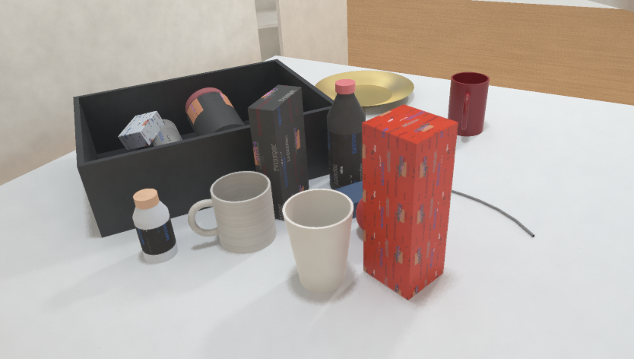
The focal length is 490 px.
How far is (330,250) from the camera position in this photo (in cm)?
56.1

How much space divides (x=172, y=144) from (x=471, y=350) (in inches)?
18.80

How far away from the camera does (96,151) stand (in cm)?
95.6

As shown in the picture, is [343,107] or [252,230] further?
[343,107]

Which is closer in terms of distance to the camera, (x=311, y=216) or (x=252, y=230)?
(x=311, y=216)

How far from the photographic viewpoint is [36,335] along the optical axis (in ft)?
1.87

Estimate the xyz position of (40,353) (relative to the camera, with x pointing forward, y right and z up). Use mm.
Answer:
(547, -307, -193)

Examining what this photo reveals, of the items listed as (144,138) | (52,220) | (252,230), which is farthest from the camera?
(144,138)

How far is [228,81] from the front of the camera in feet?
3.29

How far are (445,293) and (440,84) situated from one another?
0.72 m

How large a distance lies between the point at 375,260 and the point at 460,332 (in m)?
0.13

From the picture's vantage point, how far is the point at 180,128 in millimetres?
1005

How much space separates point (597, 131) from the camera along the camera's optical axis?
92.7 cm

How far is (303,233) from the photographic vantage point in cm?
54.6

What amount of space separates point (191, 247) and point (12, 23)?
57.0cm

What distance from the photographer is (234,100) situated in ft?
3.37

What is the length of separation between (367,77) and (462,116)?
38.4 centimetres

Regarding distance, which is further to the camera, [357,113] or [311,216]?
[357,113]

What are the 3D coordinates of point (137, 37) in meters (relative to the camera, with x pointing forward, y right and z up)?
(1.126, -0.410, 0.324)

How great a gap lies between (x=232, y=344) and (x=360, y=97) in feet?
2.37

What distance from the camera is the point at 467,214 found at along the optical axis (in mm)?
724

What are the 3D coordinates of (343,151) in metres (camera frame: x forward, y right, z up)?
(0.751, 0.041, 0.042)

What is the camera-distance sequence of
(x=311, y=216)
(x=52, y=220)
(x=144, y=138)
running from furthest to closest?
(x=144, y=138)
(x=52, y=220)
(x=311, y=216)
